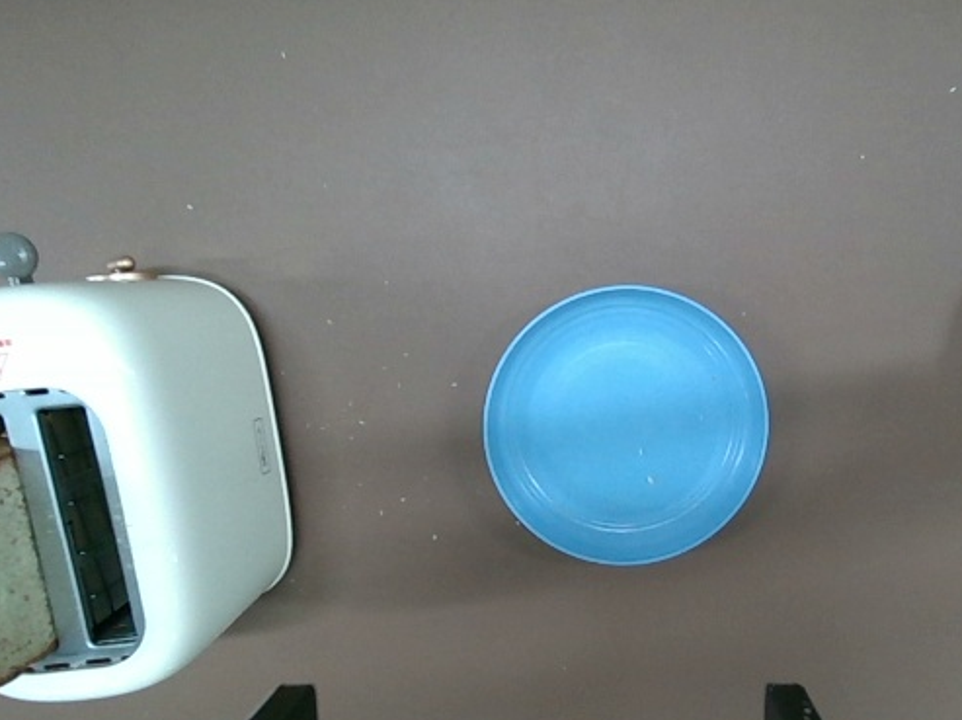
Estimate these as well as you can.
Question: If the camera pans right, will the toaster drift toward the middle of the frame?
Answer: no

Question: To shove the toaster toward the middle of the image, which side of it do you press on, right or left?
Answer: left

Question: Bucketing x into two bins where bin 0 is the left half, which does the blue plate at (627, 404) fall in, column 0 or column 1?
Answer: column 1

